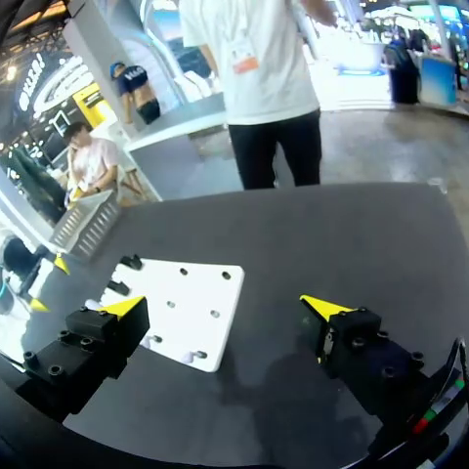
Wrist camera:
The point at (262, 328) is 0 inches above the table.
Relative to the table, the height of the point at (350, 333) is 7 inches.
